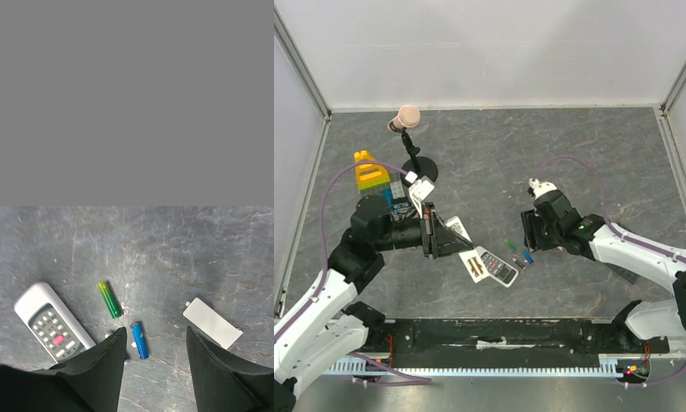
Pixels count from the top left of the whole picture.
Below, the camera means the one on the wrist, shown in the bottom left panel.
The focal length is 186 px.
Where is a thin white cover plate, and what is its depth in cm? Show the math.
Location: (212, 323)
Opposite edges: (185, 305), (234, 342)
Apparent size = √((234 - 185)² + (342 - 305)²) = 61 px
Real size ≈ 6.4 cm
Distance from the camera = focal length × real size / apparent size = 186 × 6.4 / 61 = 19.5 cm
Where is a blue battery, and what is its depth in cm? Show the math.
Location: (139, 340)
Opposite edges: (135, 323), (144, 358)
Apparent size = √((144 - 135)² + (358 - 323)²) = 36 px
Real size ≈ 4.3 cm
Distance from the camera = focal length × real size / apparent size = 186 × 4.3 / 36 = 22.2 cm
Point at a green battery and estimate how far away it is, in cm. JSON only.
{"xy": [109, 298], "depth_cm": 20.5}
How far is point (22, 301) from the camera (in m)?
0.218
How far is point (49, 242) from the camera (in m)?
0.214
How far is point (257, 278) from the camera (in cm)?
18.2
